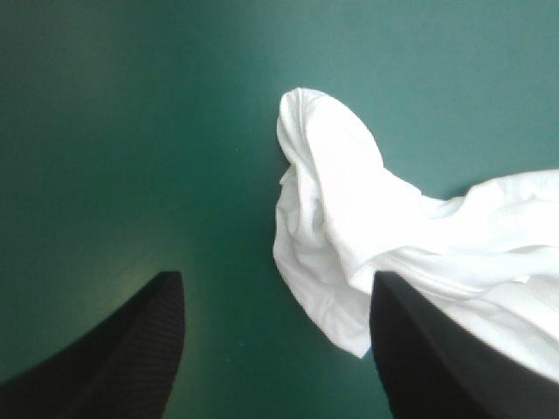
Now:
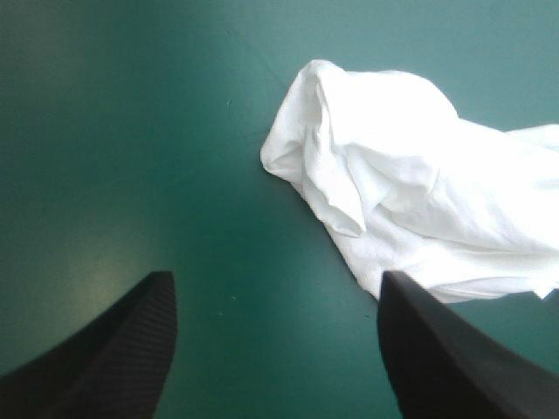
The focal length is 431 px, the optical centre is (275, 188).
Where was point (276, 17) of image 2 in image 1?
[286, 69]
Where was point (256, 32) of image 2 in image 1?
[266, 84]
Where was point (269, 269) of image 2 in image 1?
[276, 318]
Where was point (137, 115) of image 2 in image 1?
[152, 164]
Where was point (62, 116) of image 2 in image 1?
[82, 165]
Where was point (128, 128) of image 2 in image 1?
[143, 177]
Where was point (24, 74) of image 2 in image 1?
[49, 126]
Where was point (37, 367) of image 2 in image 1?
on the gripper
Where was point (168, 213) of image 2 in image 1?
[178, 259]
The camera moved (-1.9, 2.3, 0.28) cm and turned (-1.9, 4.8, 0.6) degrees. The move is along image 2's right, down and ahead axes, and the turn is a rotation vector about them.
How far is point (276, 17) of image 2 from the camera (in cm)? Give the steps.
In image 1: (286, 69)
Lens distortion: small
Corrected for the turn = (286, 69) rotated by (1.9, -4.8, -0.6) degrees = (248, 53)
Parallax in y = 53 − 17 = 36 px
Pixels from centre = 53 − 188 = -135 px
Depth = (focal length × move down − pixels from centre × move ahead) / parallax = (431 × 2.3 − (-135) × 0.28) / 36 = (991.3 − (-37.8)) / 36 = 1029.1 / 36 = 28.6 cm
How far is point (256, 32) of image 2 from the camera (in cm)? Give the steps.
In image 1: (266, 84)
Lens distortion: small
Corrected for the turn = (266, 84) rotated by (1.9, -4.8, -0.6) degrees = (228, 68)
Parallax in y = 68 − 32 = 36 px
Pixels from centre = 68 − 188 = -120 px
Depth = (focal length × move down − pixels from centre × move ahead) / parallax = (431 × 2.3 − (-120) × 0.28) / 36 = (991.3 − (-33.6)) / 36 = 1024.9 / 36 = 28.5 cm
